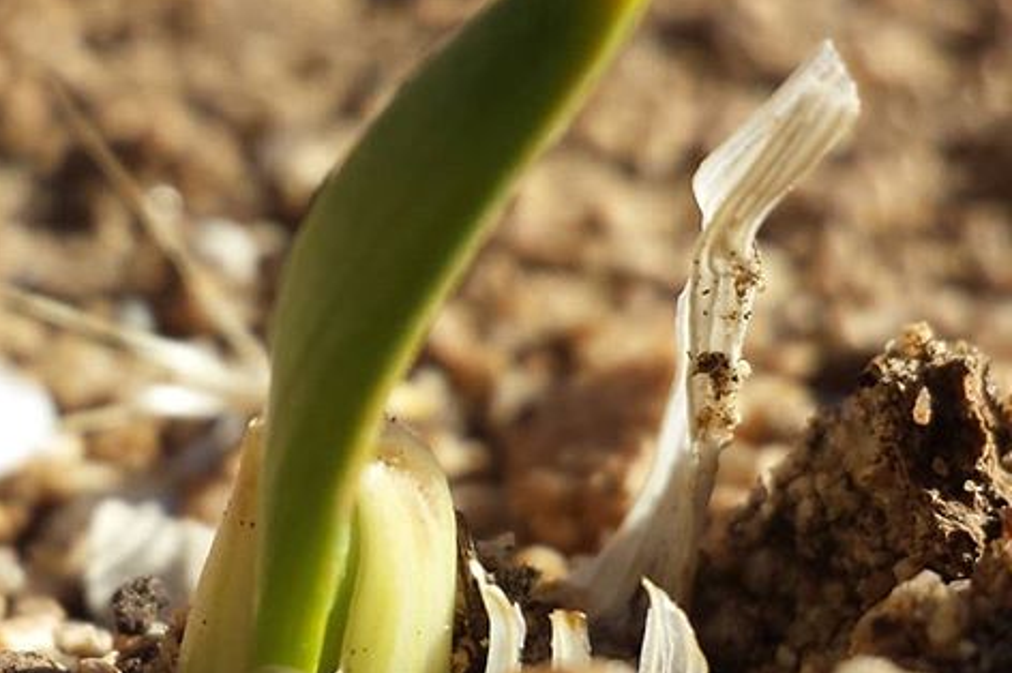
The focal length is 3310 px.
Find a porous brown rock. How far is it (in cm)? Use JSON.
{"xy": [862, 511], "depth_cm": 15.5}
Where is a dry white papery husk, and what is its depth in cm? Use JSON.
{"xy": [717, 328], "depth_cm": 15.2}
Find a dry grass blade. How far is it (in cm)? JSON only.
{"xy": [159, 230], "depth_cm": 19.9}
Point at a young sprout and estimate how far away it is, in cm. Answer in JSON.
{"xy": [367, 322], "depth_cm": 13.2}
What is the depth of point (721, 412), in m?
0.153
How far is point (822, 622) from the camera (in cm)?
15.5
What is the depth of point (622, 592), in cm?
15.9
